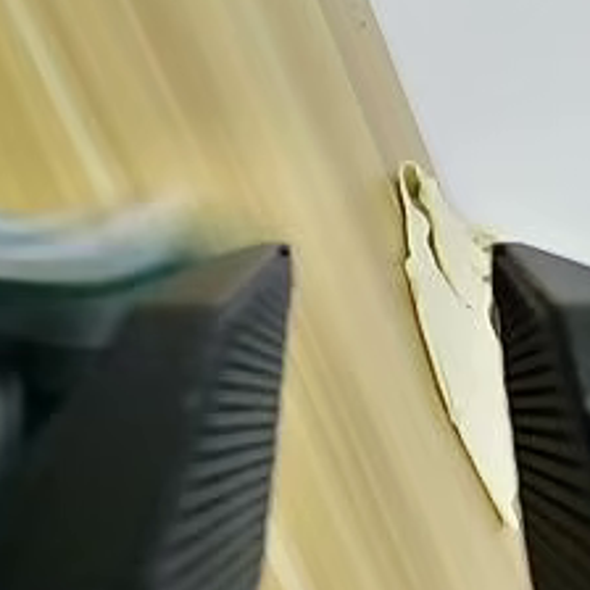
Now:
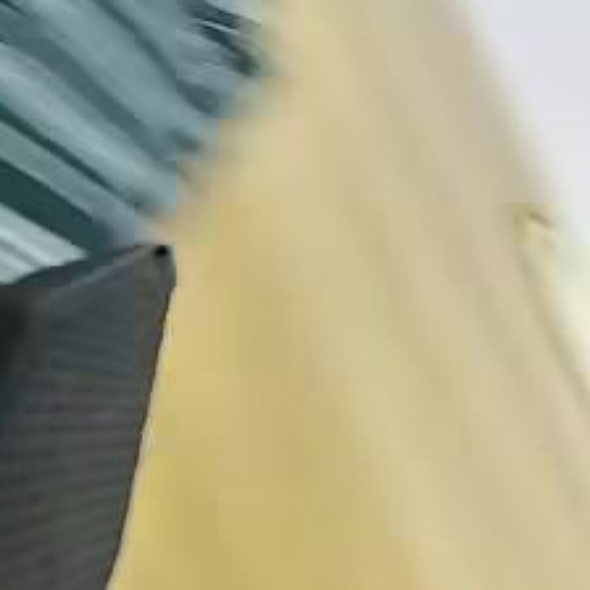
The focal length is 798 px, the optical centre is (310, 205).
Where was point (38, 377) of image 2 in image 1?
on the gripper
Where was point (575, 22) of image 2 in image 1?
out of view
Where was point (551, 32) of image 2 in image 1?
out of view
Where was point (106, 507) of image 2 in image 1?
on the gripper
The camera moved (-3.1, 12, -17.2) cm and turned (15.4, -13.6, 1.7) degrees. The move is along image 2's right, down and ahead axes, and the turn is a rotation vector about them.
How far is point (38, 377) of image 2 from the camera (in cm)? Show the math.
Same point in image 1: it moves with the camera, so can't triangulate
Depth ≈ 6.8 cm
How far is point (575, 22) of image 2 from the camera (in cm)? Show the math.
Same point in image 1: out of view, so can't triangulate
Depth ≈ 67.5 cm
